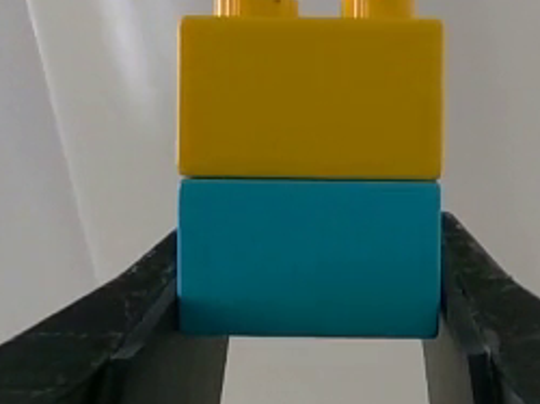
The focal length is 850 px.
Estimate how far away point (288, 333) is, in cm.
10.5
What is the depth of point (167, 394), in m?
0.099
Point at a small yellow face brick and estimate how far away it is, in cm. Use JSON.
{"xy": [286, 96], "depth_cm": 10.5}
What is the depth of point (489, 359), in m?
0.081
